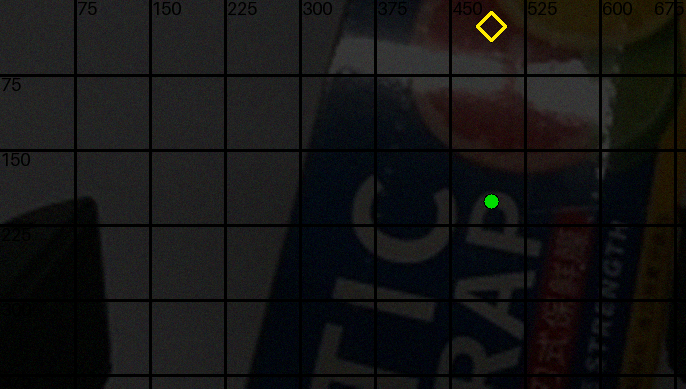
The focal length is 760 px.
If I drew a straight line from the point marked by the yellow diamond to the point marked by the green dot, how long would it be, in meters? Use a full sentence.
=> Measured point to point, the point marked by the yellow diamond and the point marked by the green dot are 0.025 m apart.
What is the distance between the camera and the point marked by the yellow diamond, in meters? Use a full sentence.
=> The depth of the point marked by the yellow diamond is 0.109 m.
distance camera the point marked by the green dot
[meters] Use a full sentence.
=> The point marked by the green dot appears at a camera distance of 0.104 m.
